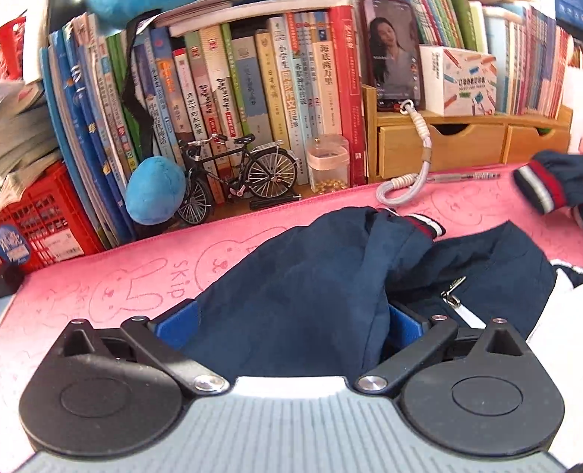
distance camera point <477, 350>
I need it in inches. I'd estimate 2.5 inches.
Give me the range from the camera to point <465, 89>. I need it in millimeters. The camera is 282 millimeters from point <465, 89>.
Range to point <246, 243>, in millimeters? It's about 292 millimeters away.
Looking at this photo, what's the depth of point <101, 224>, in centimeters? Somewhere near 29.7 centimeters.
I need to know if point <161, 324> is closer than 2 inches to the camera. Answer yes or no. No.
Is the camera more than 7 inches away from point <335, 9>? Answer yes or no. Yes.
